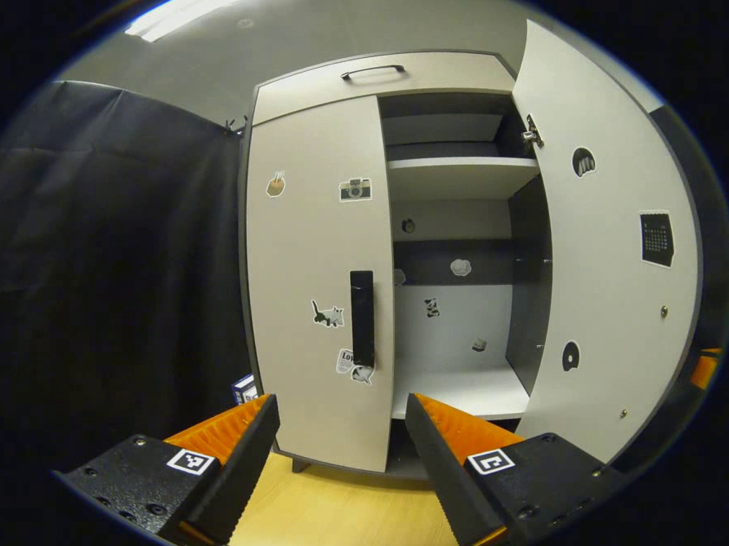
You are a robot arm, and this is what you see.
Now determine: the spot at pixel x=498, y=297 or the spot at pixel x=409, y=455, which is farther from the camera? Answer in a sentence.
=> Of the pair the spot at pixel x=498, y=297 and the spot at pixel x=409, y=455, the one farther out is the spot at pixel x=498, y=297.
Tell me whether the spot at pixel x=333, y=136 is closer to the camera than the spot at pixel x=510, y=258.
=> yes
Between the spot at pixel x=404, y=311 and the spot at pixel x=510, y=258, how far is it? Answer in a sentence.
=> The direct distance between the spot at pixel x=510, y=258 and the spot at pixel x=404, y=311 works out to 30.8 centimeters.
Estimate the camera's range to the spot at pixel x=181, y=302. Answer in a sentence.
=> Measured from the camera, the spot at pixel x=181, y=302 is 67.9 centimeters away.
